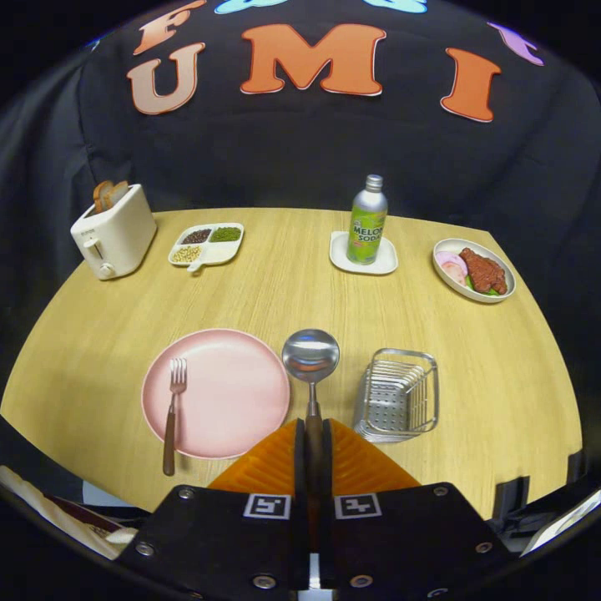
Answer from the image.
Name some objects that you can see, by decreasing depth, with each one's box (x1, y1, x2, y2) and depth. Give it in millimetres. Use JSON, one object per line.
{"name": "white divided dish", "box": [168, 223, 245, 273], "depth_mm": 517}
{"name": "white divided dish", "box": [329, 230, 398, 275], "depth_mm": 516}
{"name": "white toaster", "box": [70, 184, 157, 280], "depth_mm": 418}
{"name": "green soda bottle", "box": [346, 174, 387, 265], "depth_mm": 409}
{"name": "fork with brown handle", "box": [163, 358, 187, 476], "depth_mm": 351}
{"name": "pink plate", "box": [142, 329, 290, 459], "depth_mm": 331}
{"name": "metal wire basket", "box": [353, 348, 439, 442], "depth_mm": 318}

